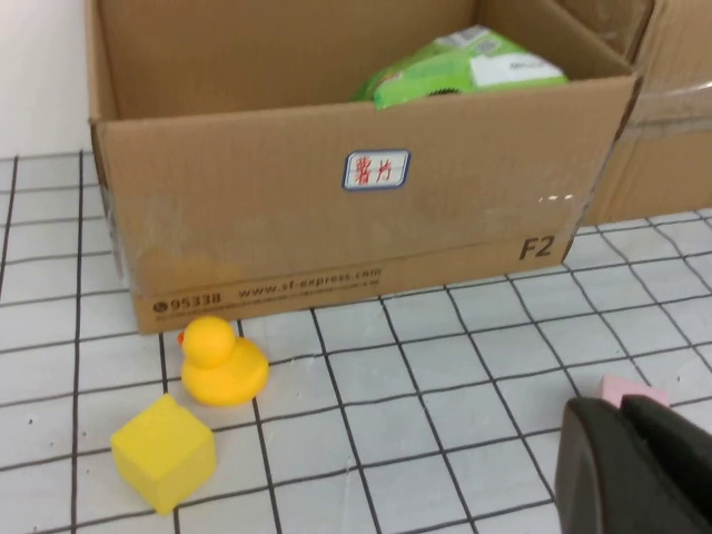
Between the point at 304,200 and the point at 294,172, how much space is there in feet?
0.068

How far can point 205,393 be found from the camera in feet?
1.235

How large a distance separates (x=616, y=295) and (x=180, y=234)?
309 millimetres

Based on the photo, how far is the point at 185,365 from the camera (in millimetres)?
385

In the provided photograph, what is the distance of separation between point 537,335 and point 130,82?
35.2cm

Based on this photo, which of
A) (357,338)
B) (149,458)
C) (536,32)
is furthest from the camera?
(536,32)

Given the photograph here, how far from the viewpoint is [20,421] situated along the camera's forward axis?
0.372 meters

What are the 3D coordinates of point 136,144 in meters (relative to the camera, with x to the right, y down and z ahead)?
(-0.102, -0.063, 0.321)

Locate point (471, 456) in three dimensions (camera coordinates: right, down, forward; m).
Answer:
(0.067, 0.101, 0.378)

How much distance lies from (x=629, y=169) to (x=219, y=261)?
31.4 cm

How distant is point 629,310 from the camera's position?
474 mm

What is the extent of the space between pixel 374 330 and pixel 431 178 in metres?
0.109

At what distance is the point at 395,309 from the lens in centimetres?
45.6

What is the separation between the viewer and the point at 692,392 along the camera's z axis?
426 mm

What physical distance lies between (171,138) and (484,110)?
6.60 inches

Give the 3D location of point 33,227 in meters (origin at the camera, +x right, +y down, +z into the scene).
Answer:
(-0.229, -0.035, 0.487)

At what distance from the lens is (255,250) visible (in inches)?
15.40

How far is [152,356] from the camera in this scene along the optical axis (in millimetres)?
410

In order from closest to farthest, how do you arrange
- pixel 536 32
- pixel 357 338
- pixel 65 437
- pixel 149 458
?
pixel 149 458 < pixel 65 437 < pixel 357 338 < pixel 536 32

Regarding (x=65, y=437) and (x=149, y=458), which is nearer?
(x=149, y=458)

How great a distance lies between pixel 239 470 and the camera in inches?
14.15

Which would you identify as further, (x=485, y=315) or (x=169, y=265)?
(x=485, y=315)

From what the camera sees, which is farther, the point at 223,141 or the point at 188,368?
the point at 188,368
